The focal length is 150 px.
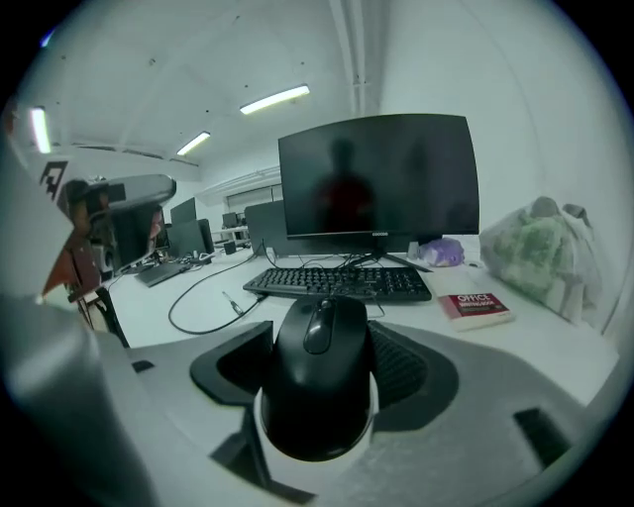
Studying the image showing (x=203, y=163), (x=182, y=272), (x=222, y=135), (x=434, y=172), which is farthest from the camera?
(x=203, y=163)

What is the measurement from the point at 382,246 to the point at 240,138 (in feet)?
14.695

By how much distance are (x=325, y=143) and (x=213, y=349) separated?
51.0 centimetres

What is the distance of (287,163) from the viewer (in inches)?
17.72

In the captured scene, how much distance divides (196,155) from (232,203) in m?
1.981

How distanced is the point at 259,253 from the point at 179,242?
30.56 inches

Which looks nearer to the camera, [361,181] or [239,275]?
[361,181]

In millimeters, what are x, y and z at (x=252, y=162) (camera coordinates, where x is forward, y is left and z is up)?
(3393, 1746, 2265)

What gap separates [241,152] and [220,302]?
447.7 cm

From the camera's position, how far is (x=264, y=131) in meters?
2.952

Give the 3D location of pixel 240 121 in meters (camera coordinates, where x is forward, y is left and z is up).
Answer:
(2.547, 1.801, 2.937)

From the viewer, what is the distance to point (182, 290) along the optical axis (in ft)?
1.337

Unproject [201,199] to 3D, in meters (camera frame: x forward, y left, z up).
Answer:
(4.101, 3.927, 1.669)

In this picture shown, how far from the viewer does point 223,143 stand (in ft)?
10.348

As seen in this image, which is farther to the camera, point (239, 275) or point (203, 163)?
point (203, 163)

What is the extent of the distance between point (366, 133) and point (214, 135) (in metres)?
4.540

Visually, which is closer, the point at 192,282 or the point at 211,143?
the point at 192,282

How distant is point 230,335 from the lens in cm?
7.1

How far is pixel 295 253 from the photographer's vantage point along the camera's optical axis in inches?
24.71

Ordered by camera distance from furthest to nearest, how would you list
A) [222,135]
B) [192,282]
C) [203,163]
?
[203,163]
[222,135]
[192,282]

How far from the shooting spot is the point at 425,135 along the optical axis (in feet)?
0.986

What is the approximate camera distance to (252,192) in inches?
161.98

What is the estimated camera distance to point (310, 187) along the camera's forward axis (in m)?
0.446
